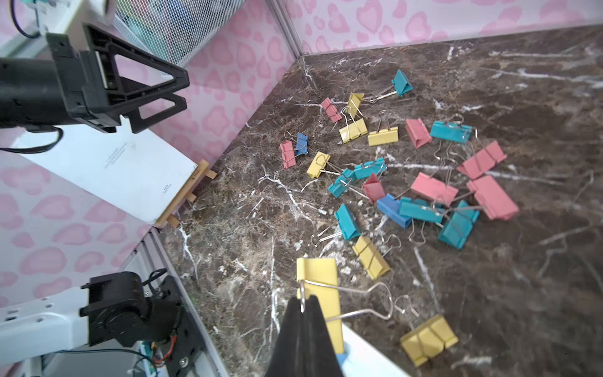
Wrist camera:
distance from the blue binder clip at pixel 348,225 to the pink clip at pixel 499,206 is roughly 7.2 in
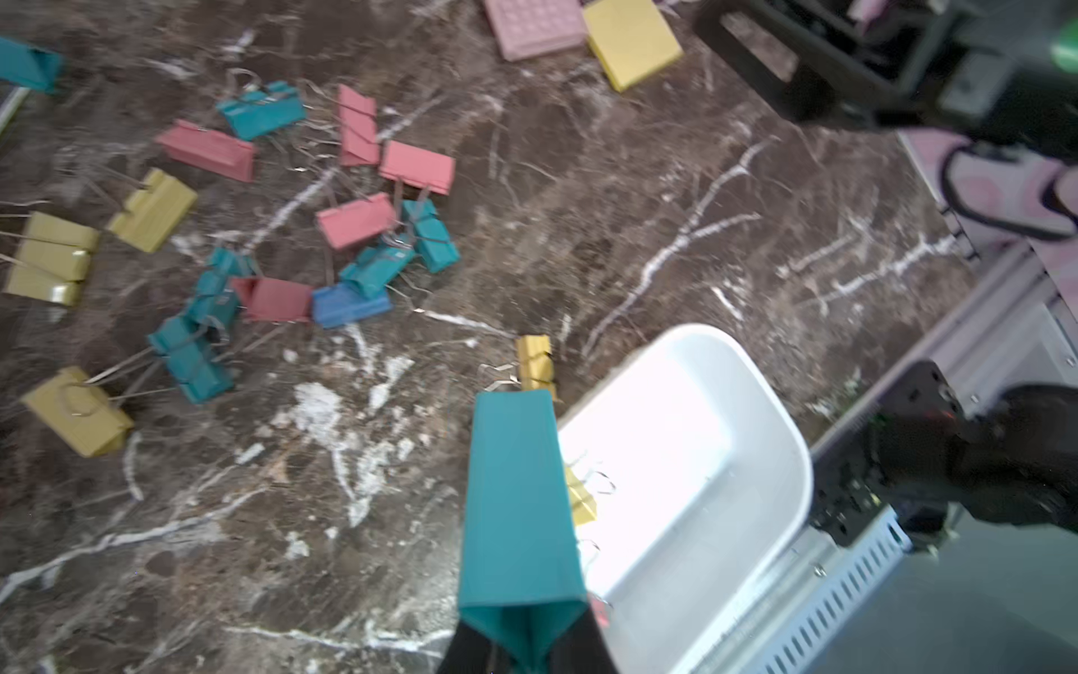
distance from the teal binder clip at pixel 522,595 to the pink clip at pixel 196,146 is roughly 13.6 in
